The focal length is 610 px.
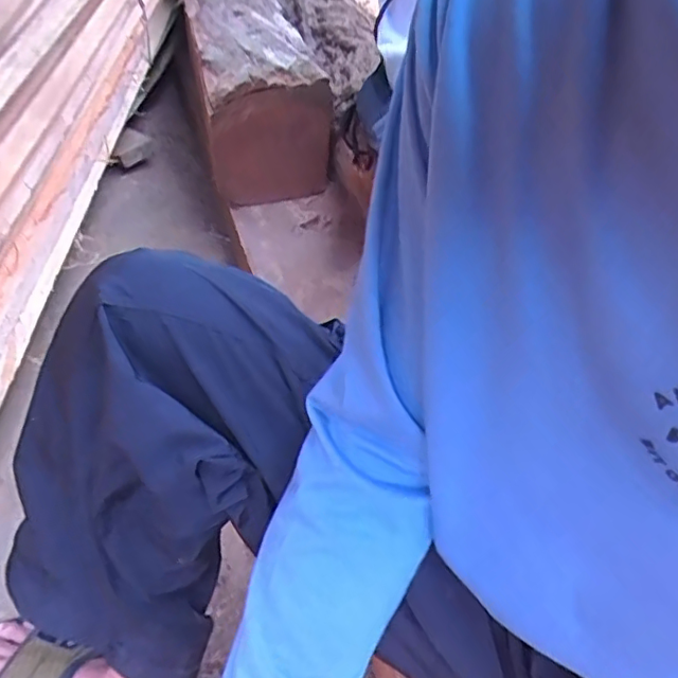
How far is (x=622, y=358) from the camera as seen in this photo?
24.5 cm

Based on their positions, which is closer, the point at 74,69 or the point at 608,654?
the point at 608,654

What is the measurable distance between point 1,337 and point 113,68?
0.576 meters

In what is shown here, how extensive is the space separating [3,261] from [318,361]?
504 millimetres

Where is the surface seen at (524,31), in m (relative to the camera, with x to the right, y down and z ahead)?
(0.067, -0.111, 0.222)

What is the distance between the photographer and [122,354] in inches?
14.86

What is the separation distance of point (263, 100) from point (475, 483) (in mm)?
759

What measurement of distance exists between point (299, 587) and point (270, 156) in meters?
0.778

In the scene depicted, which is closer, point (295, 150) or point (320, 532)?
point (320, 532)

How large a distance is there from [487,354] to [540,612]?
163 mm

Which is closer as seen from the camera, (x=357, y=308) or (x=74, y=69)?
(x=357, y=308)

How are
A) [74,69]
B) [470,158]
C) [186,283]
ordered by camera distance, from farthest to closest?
[74,69], [186,283], [470,158]

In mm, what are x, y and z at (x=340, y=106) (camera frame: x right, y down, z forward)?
(3, -392, 1035)

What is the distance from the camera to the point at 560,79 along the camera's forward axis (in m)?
0.220

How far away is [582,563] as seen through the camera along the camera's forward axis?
1.009ft

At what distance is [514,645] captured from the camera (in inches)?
15.44

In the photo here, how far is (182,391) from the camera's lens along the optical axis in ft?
1.259

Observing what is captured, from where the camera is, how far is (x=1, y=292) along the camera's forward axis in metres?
0.721

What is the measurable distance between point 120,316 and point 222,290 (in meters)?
0.072

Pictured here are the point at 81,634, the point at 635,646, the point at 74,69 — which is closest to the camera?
the point at 635,646

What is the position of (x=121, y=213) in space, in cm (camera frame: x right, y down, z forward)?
(-40.2, -23.2, 113.3)

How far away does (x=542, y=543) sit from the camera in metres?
0.322

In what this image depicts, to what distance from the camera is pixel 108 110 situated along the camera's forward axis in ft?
3.387
